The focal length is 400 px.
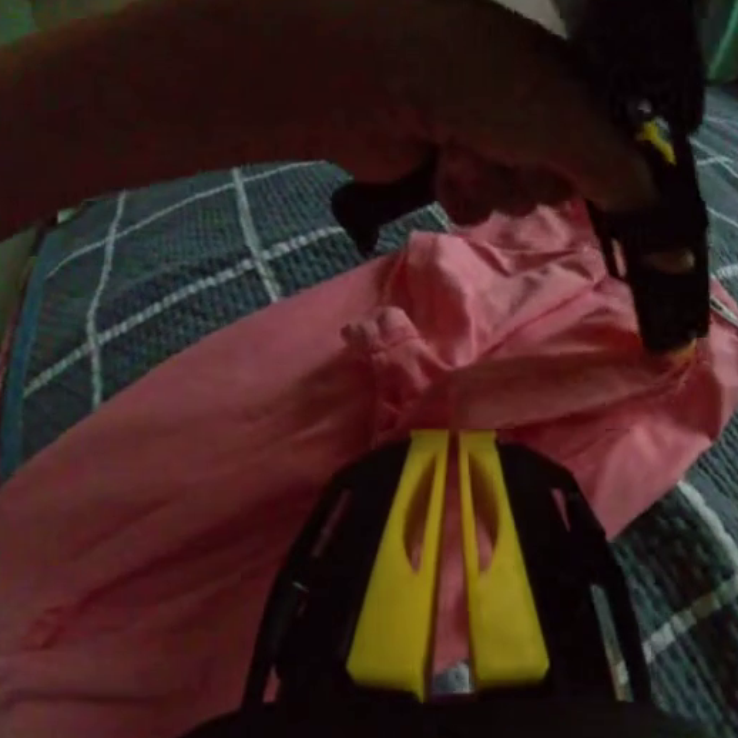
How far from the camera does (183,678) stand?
0.169 meters

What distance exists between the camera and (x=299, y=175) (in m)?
0.452

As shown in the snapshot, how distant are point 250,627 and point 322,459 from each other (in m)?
0.101

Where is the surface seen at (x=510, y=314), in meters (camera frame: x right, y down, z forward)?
(0.092, -0.039, 0.254)

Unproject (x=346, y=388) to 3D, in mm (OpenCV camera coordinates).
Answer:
(-14, 11, 248)

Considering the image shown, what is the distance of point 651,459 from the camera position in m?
0.182

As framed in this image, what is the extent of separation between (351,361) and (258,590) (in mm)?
146

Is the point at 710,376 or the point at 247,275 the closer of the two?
the point at 710,376

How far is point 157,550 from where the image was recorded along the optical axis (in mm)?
211

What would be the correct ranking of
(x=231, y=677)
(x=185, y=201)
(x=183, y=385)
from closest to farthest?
1. (x=231, y=677)
2. (x=183, y=385)
3. (x=185, y=201)

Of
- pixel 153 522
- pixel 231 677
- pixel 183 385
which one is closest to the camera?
pixel 231 677

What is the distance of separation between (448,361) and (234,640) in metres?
0.198

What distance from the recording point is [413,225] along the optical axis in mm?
349

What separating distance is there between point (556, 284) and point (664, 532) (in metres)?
0.185

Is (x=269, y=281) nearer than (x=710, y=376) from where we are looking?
No

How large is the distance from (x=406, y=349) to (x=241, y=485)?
0.403ft

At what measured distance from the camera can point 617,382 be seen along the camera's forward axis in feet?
0.661

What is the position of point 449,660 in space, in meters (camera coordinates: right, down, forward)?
(0.031, 0.131, 0.147)

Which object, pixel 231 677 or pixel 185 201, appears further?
pixel 185 201

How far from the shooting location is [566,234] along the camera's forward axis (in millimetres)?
310

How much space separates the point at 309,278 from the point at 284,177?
20.6 centimetres

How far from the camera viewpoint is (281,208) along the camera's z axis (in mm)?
407

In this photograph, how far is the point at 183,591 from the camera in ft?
0.644
